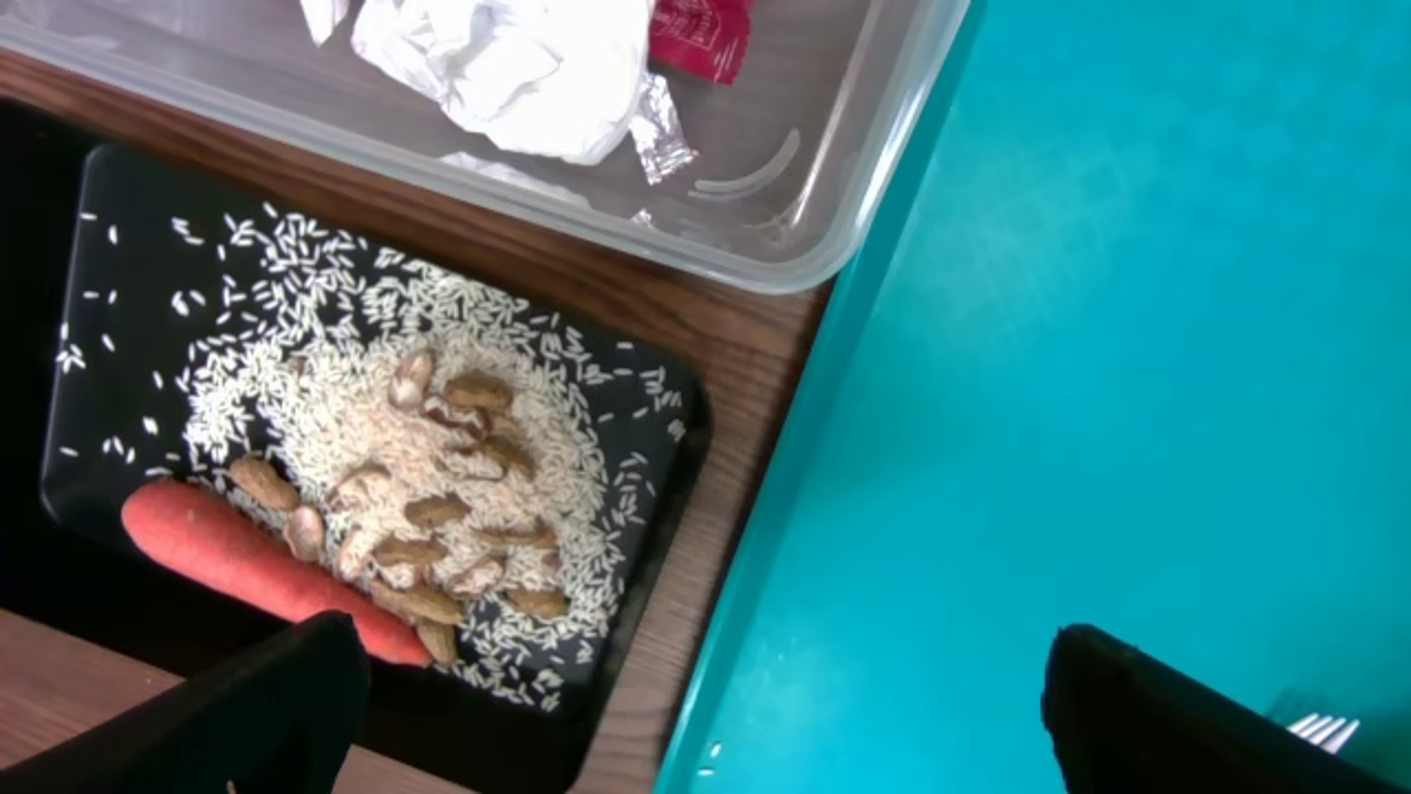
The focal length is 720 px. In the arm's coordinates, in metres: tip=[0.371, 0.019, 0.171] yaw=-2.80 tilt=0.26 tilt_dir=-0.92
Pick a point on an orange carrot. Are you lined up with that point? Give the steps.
Orange carrot: pixel (188, 530)
Where the gripper would land: (745, 392)
Offset right in the picture ≈ -0.217 m
Offset up in the picture ≈ -0.055 m
Picture right, in the arm's axes = (cos(yaw), sin(yaw)) = (cos(-2.80), sin(-2.80)) = (-0.942, -0.335)
Picture up, in the arm's axes = (-sin(yaw), cos(yaw)) = (0.335, -0.942)
Move = offset right * picture right + offset up * picture up = -0.217 * (-0.942, -0.335) + (-0.055) * (0.335, -0.942) = (0.186, 0.125) m
Target = tip + move = (0.371, 0.019) + (0.186, 0.125) = (0.557, 0.144) m
Length of the move = sqrt(0.186^2 + 0.125^2) = 0.224 m
Lined up (within 0.02 m)? 0.224 >= 0.02, so no
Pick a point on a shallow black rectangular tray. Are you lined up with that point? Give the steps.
Shallow black rectangular tray: pixel (80, 583)
Where the gripper would land: (745, 392)
Offset right in the picture ≈ -0.278 m
Offset up in the picture ≈ -0.086 m
Picture right, in the arm's axes = (cos(yaw), sin(yaw)) = (cos(-2.80), sin(-2.80)) = (-0.942, -0.335)
Picture up, in the arm's axes = (-sin(yaw), cos(yaw)) = (0.335, -0.942)
Move = offset right * picture right + offset up * picture up = -0.278 * (-0.942, -0.335) + (-0.086) * (0.335, -0.942) = (0.233, 0.174) m
Target = tip + move = (0.371, 0.019) + (0.233, 0.174) = (0.604, 0.193) m
Length of the move = sqrt(0.233^2 + 0.174^2) = 0.291 m
Lined up (within 0.02 m)? 0.291 >= 0.02, so no
